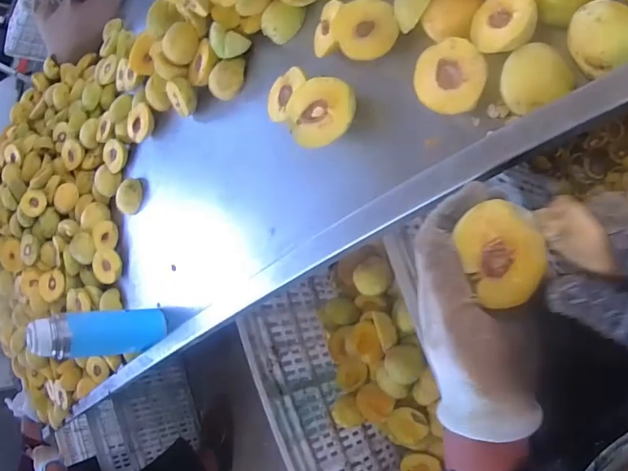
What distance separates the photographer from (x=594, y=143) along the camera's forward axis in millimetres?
657

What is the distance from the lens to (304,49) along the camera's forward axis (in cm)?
60.2

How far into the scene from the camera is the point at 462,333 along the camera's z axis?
0.880 ft

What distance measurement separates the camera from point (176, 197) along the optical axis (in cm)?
76.6

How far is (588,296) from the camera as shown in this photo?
0.740 feet

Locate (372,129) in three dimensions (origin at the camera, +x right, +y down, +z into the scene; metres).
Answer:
(0.055, -0.105, 0.491)

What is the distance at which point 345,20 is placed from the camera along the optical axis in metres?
0.472

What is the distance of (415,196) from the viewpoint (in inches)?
15.52

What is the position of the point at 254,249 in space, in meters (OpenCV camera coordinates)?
(-0.074, 0.016, 0.612)

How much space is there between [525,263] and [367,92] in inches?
10.98

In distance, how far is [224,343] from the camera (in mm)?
1204

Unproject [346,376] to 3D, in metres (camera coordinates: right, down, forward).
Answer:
(0.050, 0.238, 0.835)

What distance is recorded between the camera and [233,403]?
121.6 cm
